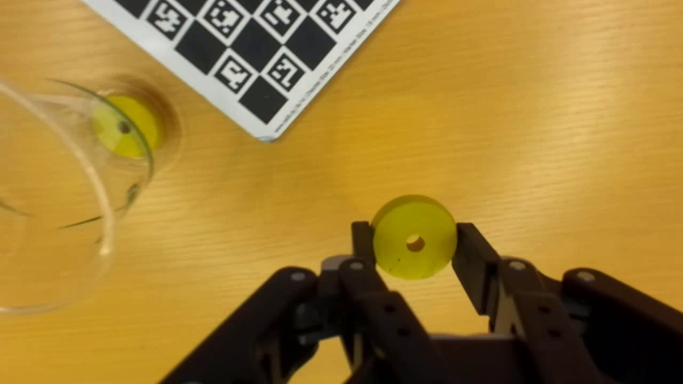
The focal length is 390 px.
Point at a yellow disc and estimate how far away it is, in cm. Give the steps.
Pixel: (413, 223)
Opposite edges: (412, 195), (417, 279)
Apparent span = √((417 - 412)² + (279 - 195)²) = 84 px
Real span ≈ 3.7 cm
Distance from the camera = focal length × real span / apparent span = 390 × 3.7 / 84 = 17.2 cm
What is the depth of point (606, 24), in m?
0.208
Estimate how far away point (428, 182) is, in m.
0.246
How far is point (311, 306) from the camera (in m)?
0.115
